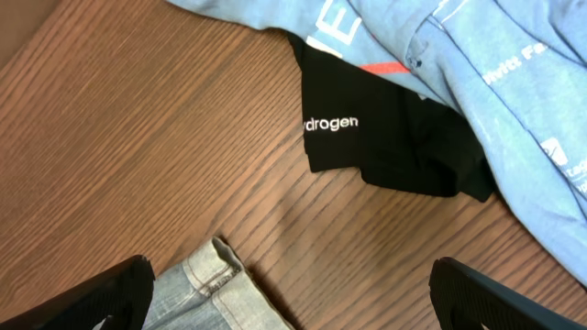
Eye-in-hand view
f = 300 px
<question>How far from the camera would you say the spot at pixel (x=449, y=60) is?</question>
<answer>about 0.191 m</answer>
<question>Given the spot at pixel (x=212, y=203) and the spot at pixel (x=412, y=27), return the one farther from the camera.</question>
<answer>the spot at pixel (x=212, y=203)</answer>
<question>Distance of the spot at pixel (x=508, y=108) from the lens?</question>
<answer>about 0.189 m</answer>
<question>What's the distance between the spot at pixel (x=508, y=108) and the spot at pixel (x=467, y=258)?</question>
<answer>about 0.106 m</answer>
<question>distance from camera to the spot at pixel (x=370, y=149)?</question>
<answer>about 0.218 m</answer>
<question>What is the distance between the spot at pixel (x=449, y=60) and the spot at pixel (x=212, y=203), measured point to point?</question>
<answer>about 0.204 m</answer>
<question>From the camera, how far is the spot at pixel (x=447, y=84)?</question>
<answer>about 0.196 m</answer>
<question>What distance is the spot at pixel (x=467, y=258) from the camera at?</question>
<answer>about 0.212 m</answer>
